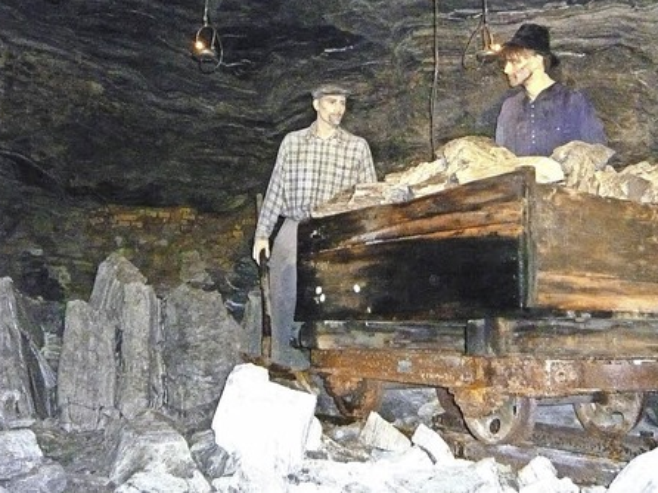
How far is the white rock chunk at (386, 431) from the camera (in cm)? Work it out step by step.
Edges: (366, 421), (410, 447)
Real span: about 29.8 cm
Span in pixels = sqrt((410 - 366)^2 + (447 - 421)^2) = 51 px
Focal length: about 760 px
Depth = focal length * real span / span in pixels = 760 * 29.8 / 51 = 444.1 cm
